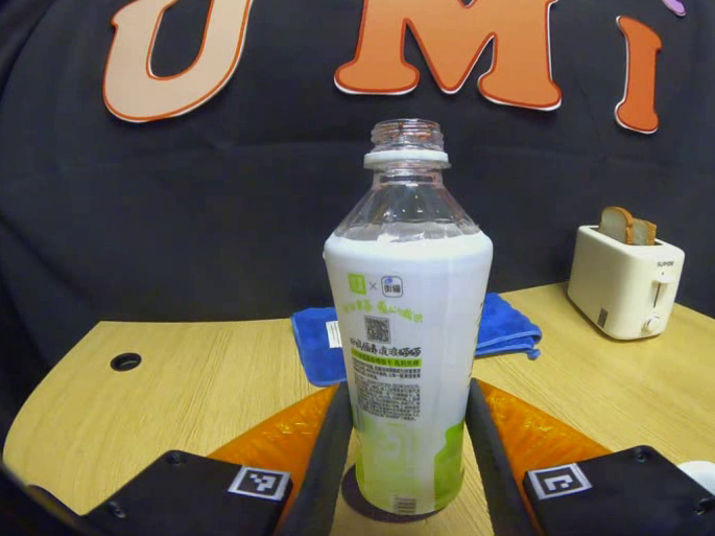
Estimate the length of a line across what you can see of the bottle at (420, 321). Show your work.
Real size ≈ 5.0 cm
Edge pixels: (336, 310), (479, 329)
Size in the image = sqrt((479 - 336)^2 + (329 - 310)^2) = 144 px
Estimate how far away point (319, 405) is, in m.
0.121
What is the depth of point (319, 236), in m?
0.504
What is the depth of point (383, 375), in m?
0.107
